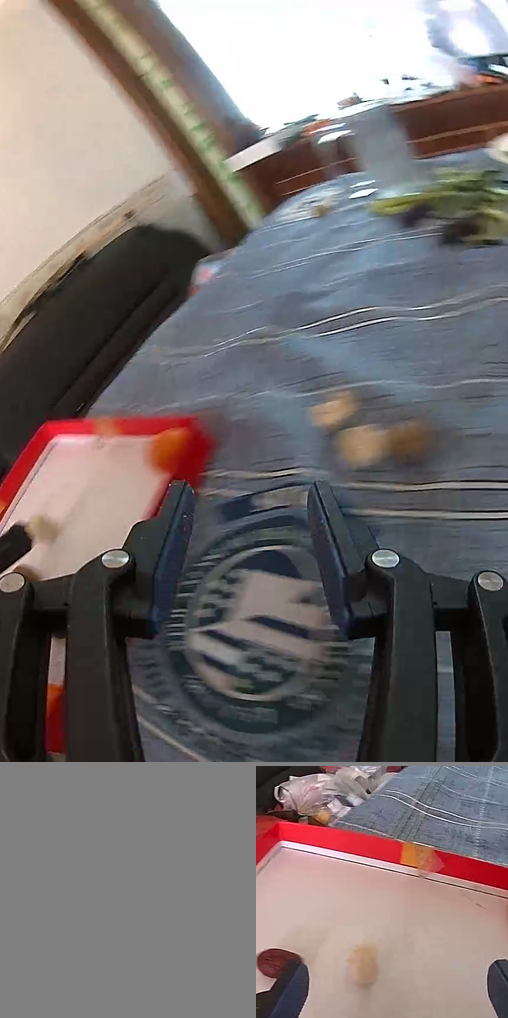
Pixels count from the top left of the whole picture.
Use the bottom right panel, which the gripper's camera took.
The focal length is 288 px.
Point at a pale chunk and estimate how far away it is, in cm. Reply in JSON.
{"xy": [363, 964], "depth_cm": 15.9}
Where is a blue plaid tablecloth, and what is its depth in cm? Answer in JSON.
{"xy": [494, 817], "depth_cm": 34.2}
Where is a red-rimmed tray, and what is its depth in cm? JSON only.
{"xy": [326, 842], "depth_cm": 25.4}
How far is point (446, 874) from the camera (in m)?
0.24
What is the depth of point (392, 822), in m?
0.31
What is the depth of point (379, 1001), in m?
0.16
